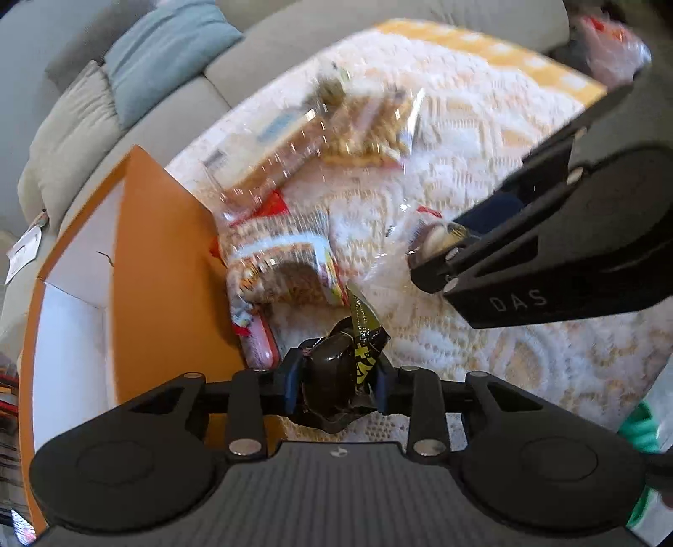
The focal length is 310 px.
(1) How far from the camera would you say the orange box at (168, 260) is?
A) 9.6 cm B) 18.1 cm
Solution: B
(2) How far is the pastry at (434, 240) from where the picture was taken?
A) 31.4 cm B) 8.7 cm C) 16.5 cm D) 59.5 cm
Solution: C
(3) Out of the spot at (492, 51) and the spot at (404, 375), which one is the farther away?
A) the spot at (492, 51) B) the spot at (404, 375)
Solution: A
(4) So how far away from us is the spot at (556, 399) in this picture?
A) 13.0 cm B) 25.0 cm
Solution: A
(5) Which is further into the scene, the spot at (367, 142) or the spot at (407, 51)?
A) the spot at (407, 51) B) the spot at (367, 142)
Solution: A
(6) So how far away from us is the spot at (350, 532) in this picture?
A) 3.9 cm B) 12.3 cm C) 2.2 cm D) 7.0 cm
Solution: A
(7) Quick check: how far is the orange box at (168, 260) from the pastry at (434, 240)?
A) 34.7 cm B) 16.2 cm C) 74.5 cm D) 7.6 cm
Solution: B
